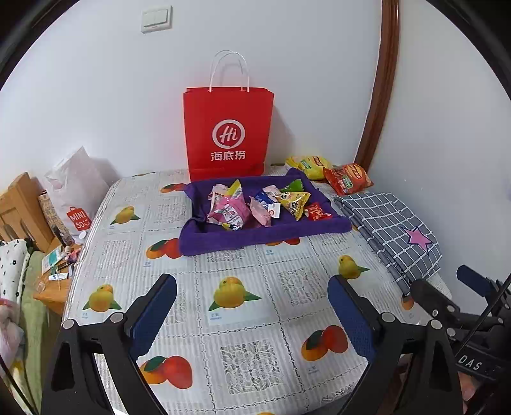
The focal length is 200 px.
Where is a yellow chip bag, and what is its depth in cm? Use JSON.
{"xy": [293, 200], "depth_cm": 45.2}
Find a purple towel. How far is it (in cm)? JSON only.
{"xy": [199, 237], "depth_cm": 36.0}
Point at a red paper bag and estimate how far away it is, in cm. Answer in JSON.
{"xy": [227, 121], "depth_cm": 44.8}
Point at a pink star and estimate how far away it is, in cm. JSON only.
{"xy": [417, 238], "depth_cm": 40.3}
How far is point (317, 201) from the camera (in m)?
0.490
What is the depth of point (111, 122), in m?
0.444
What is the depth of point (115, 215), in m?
0.431
